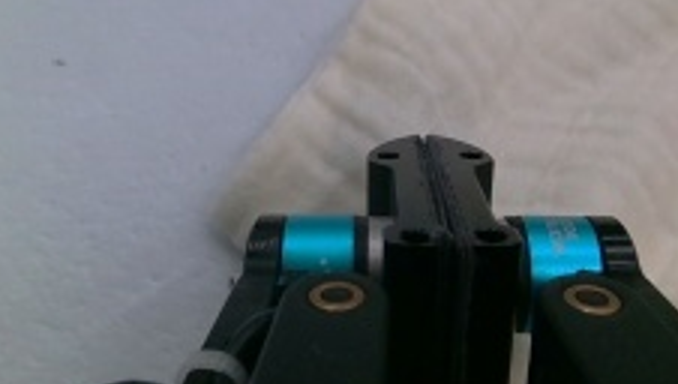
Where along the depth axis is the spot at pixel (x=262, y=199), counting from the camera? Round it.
5in.

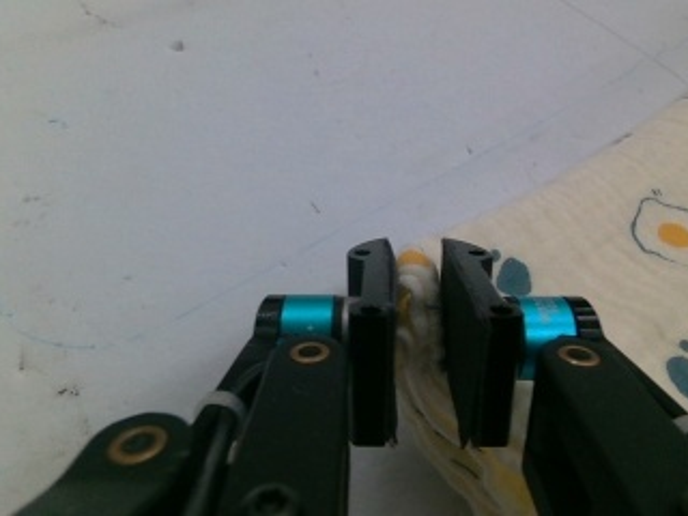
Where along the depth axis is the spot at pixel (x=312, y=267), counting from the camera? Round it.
6in.

